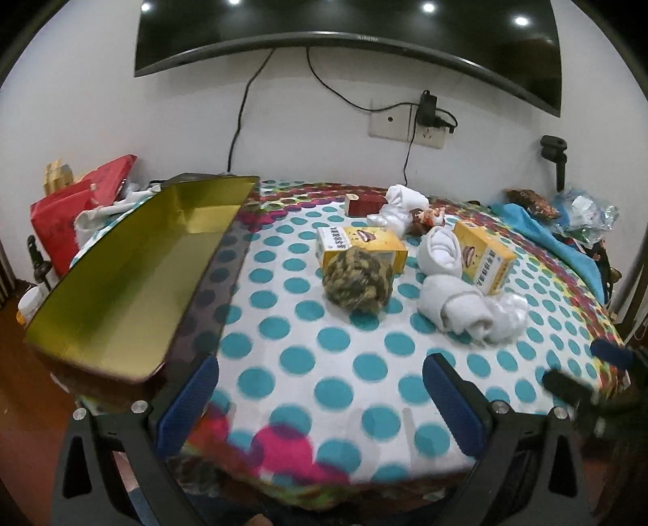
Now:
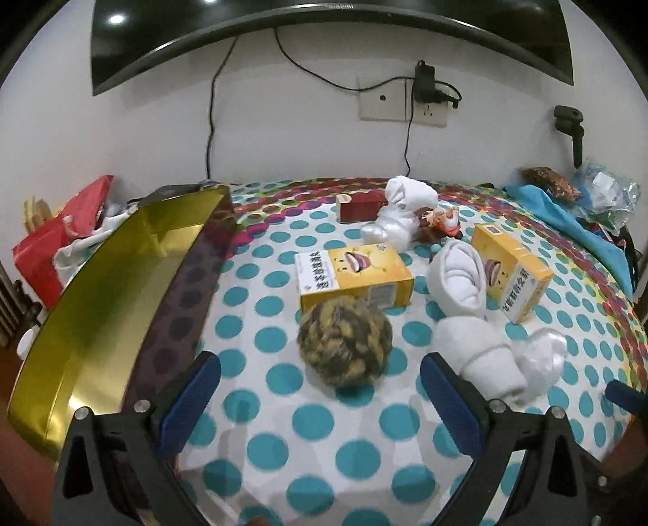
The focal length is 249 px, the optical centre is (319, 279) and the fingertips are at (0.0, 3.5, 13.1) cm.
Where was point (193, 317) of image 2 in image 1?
[230, 268]
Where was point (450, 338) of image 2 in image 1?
[434, 285]
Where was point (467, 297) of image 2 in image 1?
[447, 263]
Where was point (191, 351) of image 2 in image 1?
[230, 289]
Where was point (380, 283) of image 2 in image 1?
[383, 250]
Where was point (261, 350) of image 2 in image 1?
[290, 292]
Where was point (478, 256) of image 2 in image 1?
[457, 239]
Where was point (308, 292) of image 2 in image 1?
[331, 250]
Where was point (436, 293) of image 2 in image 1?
[424, 261]
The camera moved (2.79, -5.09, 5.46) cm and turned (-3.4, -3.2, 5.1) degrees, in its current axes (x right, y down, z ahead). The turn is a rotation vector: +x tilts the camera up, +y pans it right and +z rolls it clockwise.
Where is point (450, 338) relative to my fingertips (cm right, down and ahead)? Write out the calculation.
Same point in image 1: (434, 285)
Lens distortion: too large to triangulate
Estimated depth ≈ 13.3 cm
Right of the camera ≈ 7.9 cm
Down from the camera ≈ 3.6 cm
Offset = (right, down, depth) - fingertips = (7.9, 3.6, 13.3) - (0.0, 3.5, 13.1) = (7.9, 0.1, 0.2) cm
Would the fingertips close on that exact spot? no
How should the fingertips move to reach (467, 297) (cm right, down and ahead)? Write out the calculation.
Same point in image 1: (447, 263)
Lens distortion: too large to triangulate
Estimated depth ≈ 15.0 cm
Right of the camera ≈ 10.2 cm
Down from the camera ≈ 1.3 cm
Offset = (right, down, depth) - fingertips = (10.2, 1.3, 15.0) - (0.0, 3.5, 13.1) = (10.2, -2.2, 1.9) cm
Would the fingertips close on that exact spot? no
